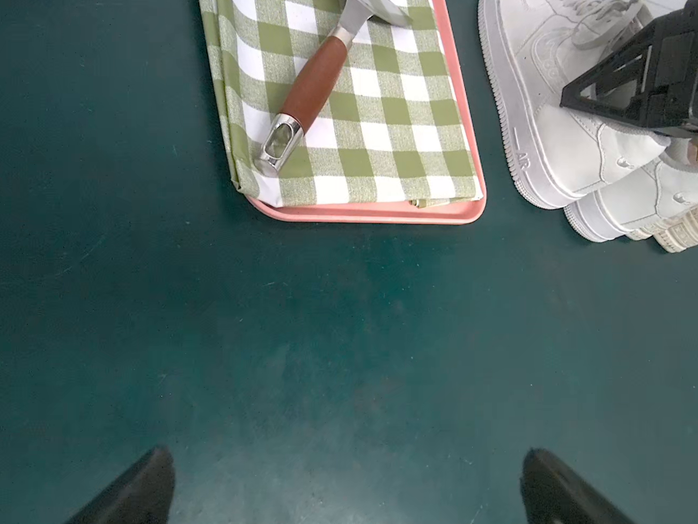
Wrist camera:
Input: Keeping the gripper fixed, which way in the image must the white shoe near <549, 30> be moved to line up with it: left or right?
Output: Left
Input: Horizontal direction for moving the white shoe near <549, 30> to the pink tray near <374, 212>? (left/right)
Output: Left
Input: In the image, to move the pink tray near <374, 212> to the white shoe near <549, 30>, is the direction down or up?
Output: Up
